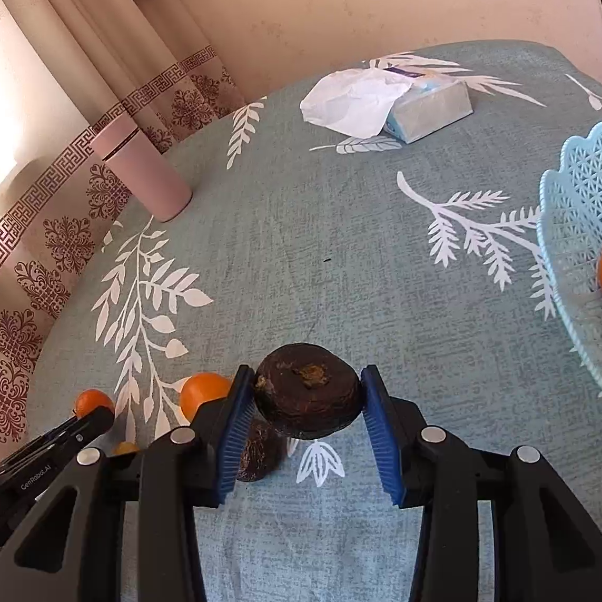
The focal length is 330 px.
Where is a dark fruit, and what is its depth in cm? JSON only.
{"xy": [307, 391], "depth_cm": 10.5}
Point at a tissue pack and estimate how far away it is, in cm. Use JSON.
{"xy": [435, 101], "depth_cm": 24.8}
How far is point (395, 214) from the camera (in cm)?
23.6
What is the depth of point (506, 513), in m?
0.052
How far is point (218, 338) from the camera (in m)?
0.242
